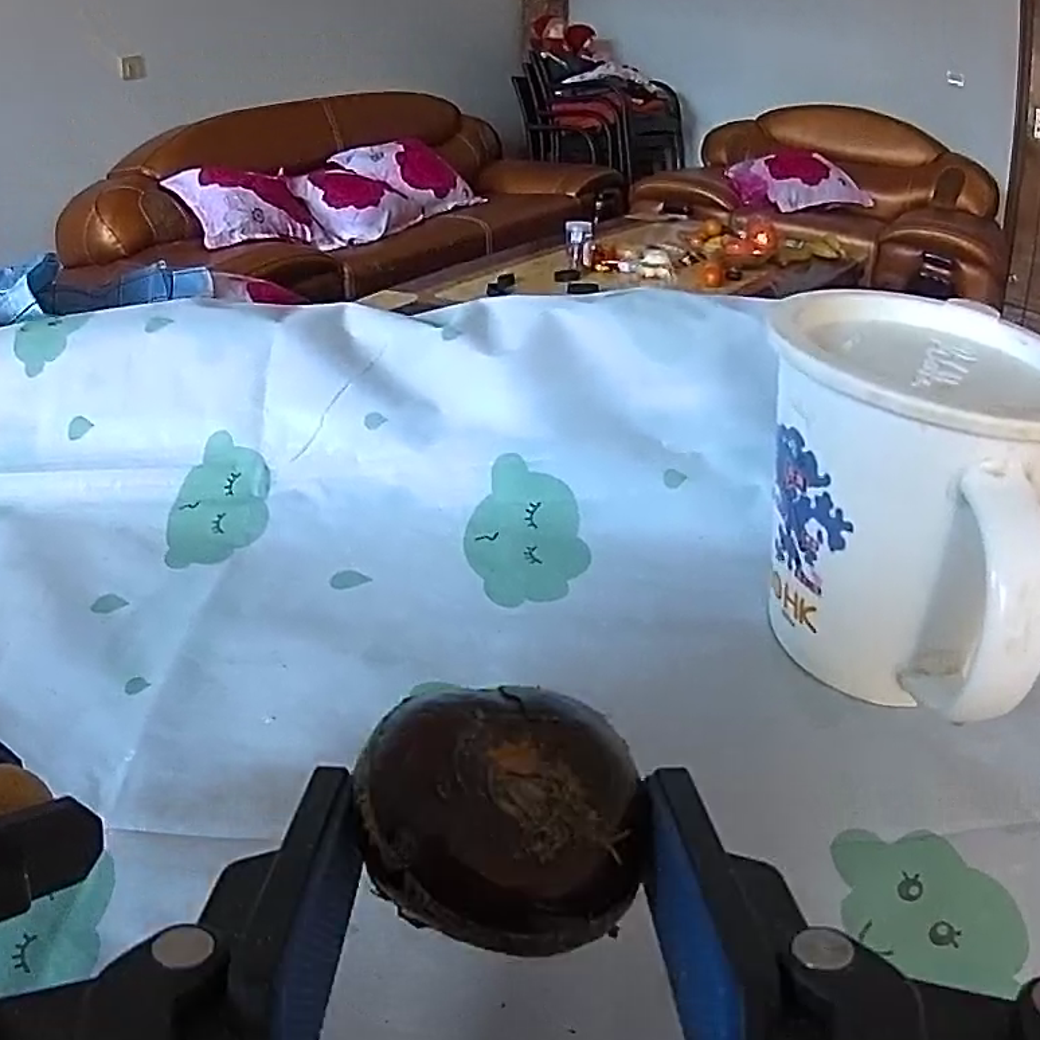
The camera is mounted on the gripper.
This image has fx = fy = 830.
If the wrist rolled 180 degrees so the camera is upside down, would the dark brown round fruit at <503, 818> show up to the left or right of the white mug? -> right
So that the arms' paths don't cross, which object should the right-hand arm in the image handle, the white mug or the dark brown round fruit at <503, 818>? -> the white mug
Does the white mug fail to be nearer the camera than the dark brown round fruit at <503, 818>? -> yes
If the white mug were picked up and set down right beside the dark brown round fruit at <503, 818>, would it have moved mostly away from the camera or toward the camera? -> toward the camera
